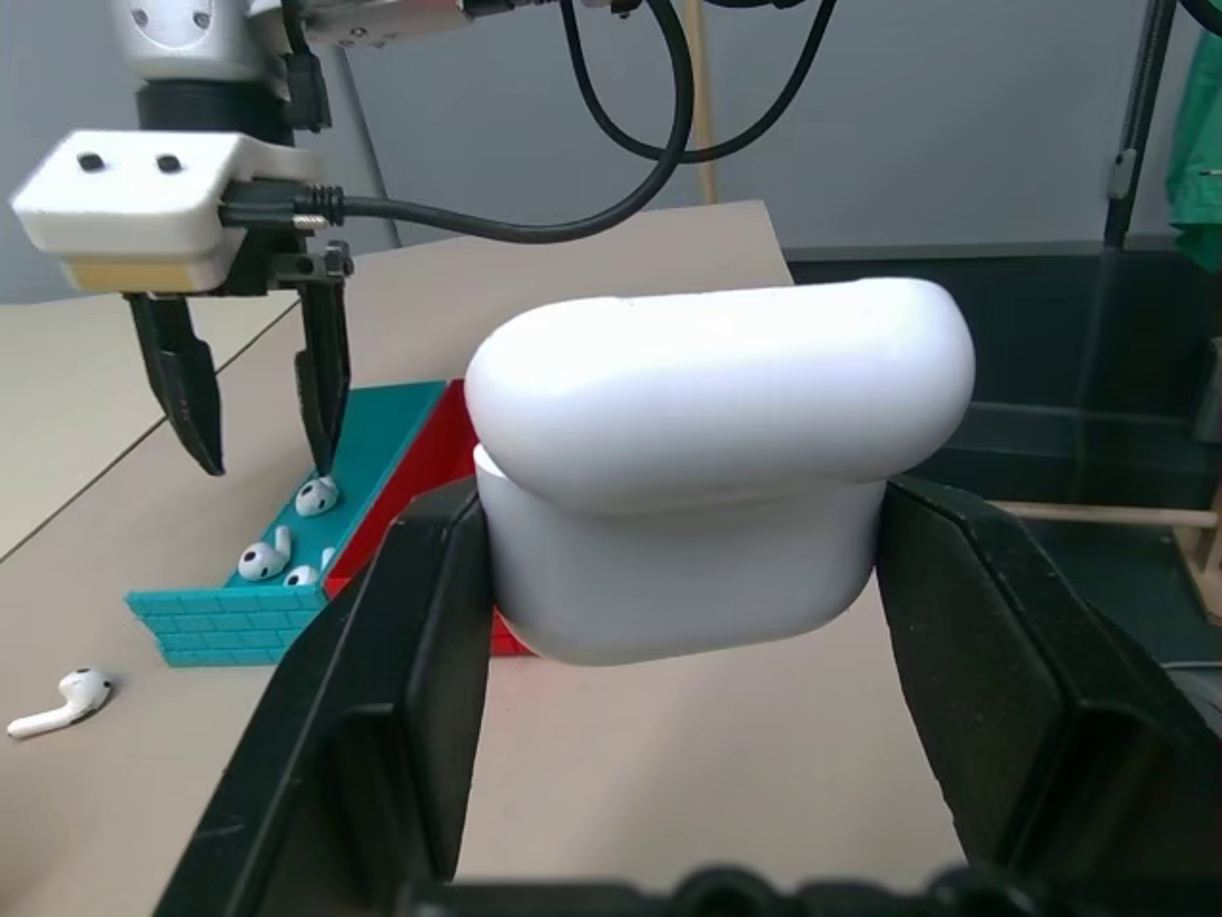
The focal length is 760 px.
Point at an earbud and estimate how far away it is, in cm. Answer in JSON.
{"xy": [260, 562], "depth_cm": 29.0}
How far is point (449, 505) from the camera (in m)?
0.087
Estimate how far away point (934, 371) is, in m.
0.070
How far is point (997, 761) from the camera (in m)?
0.067
